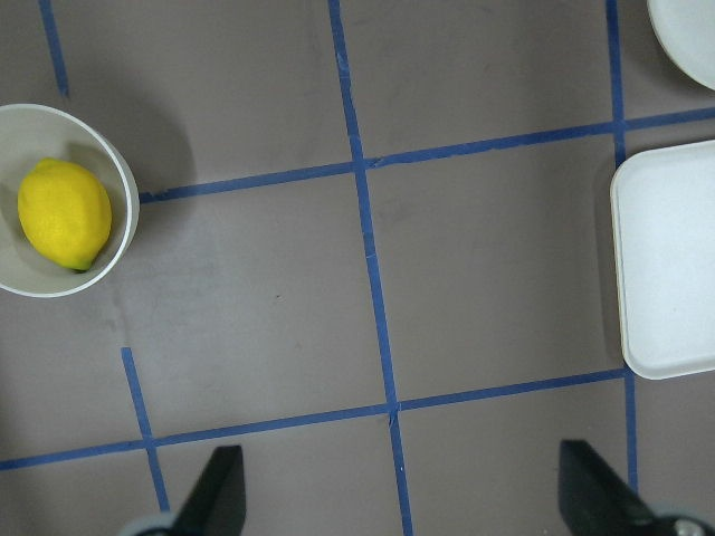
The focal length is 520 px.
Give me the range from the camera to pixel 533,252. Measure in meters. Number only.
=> 0.492
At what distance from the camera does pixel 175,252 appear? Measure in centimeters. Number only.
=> 48.4
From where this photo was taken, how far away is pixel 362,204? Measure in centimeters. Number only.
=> 47.9
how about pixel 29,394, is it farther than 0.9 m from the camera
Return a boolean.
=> False
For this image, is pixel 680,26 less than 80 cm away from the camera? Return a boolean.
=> True
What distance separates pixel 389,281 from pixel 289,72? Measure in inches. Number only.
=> 8.2
